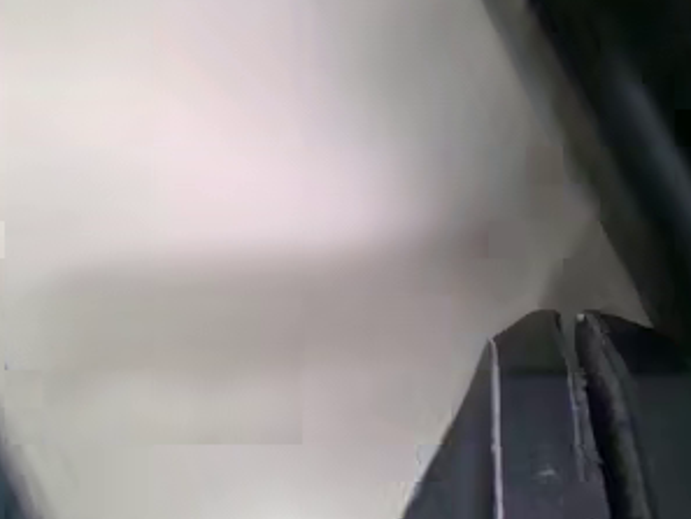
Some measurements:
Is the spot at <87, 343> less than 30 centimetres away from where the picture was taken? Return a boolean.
True
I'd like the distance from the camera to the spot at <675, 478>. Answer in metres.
About 0.06 metres from the camera.
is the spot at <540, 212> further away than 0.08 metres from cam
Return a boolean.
True
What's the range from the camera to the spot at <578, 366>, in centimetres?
About 7 centimetres from the camera.
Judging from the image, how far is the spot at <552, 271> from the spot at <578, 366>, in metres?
That's roughly 0.03 metres.
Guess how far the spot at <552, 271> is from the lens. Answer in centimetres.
The depth is 10 centimetres.
